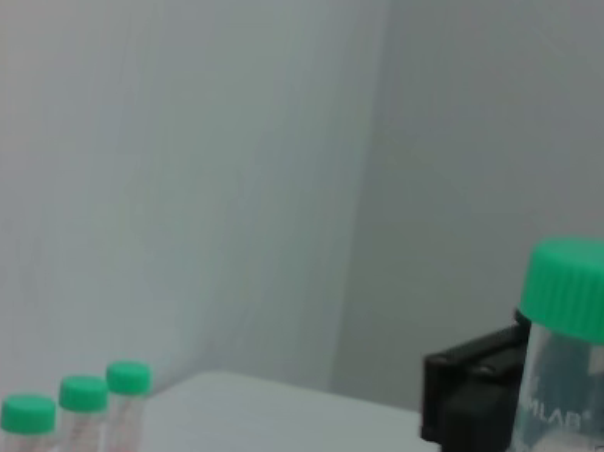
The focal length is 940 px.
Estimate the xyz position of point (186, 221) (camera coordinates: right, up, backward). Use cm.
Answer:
(-9.0, 0.4, -72.6)

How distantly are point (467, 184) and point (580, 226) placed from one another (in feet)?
0.447

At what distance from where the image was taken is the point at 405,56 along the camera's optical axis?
3.764 ft

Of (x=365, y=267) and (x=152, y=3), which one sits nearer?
(x=152, y=3)

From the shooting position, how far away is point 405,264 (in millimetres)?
1159

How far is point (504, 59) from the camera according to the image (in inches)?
43.99

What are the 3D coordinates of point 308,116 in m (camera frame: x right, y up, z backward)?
(0.006, 0.108, -0.940)

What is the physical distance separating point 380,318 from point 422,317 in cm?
5.2

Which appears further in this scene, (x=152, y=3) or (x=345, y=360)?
(x=345, y=360)

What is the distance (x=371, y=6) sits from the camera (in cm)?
106.8

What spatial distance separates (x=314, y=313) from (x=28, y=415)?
2.355 feet

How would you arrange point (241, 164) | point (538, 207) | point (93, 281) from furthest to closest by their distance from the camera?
point (538, 207) > point (241, 164) > point (93, 281)

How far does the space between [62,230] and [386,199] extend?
63.9 centimetres

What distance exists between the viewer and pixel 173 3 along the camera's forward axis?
2.163ft

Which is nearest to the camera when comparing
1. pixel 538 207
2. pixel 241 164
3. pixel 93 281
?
pixel 93 281

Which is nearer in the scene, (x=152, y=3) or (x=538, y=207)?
(x=152, y=3)

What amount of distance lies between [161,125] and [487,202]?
56.2cm

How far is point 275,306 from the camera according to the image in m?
0.937

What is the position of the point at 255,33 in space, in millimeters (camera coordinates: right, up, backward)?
(-39, 160, -795)

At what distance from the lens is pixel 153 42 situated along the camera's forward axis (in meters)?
0.642

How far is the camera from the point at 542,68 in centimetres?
110.6

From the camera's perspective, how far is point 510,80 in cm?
111.6

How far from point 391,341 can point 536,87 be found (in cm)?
34.6
